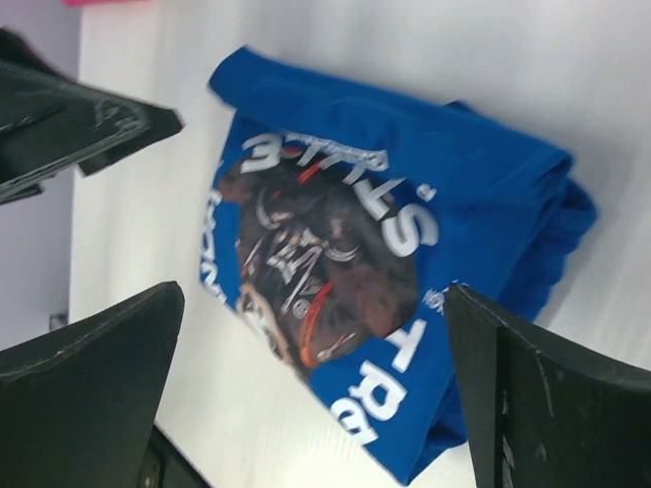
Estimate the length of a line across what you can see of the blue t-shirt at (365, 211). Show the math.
Real size ≈ 18.0 cm
Endpoints: (280, 358), (429, 103)
Apparent size = √((429 - 280)² + (358 - 103)²) = 295 px
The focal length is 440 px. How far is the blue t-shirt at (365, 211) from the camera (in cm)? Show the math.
Depth = focal length · real size / apparent size = 440 · 18.0 / 295 = 26.8 cm
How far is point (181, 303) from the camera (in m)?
0.152
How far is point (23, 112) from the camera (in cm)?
19.4
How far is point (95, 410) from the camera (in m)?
0.096
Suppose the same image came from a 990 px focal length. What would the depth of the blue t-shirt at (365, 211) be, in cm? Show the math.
Depth = focal length · real size / apparent size = 990 · 18.0 / 295 = 60.4 cm
